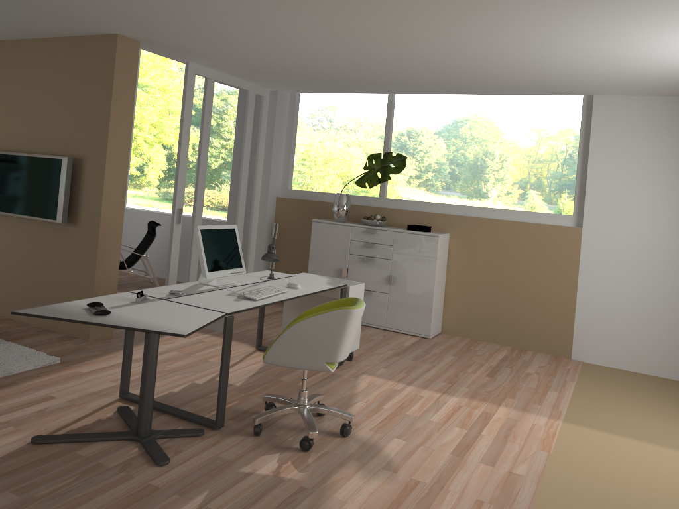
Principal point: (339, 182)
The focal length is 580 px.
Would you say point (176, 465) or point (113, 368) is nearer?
point (176, 465)

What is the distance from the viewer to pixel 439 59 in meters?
4.86

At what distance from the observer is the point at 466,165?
254 inches

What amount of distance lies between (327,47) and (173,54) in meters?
1.74

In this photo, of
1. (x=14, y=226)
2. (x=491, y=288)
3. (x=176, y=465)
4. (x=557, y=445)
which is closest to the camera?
(x=176, y=465)

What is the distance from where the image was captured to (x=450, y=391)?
14.7ft

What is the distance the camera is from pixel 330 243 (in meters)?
6.63

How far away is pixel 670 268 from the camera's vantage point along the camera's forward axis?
5436mm

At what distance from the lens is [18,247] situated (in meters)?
5.42

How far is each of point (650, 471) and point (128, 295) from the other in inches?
130

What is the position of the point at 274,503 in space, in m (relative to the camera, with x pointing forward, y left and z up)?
(2.70, 0.30, -1.49)

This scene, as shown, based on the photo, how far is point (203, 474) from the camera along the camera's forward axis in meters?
2.91

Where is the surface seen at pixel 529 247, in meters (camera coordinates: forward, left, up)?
(6.01, -1.96, -0.67)

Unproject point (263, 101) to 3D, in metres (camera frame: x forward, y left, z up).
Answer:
(7.23, 0.94, 1.01)

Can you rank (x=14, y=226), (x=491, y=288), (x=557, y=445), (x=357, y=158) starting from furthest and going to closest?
(x=357, y=158) > (x=491, y=288) > (x=14, y=226) > (x=557, y=445)

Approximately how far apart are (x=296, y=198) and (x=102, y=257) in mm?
2852

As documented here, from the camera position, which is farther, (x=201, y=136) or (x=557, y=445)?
(x=201, y=136)

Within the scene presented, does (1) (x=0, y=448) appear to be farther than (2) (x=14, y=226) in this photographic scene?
No

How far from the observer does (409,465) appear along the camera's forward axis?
320 centimetres

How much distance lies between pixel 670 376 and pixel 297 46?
4522 mm

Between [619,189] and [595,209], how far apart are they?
0.29m

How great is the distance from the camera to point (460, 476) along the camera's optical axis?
10.2ft

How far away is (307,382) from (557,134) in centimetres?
361
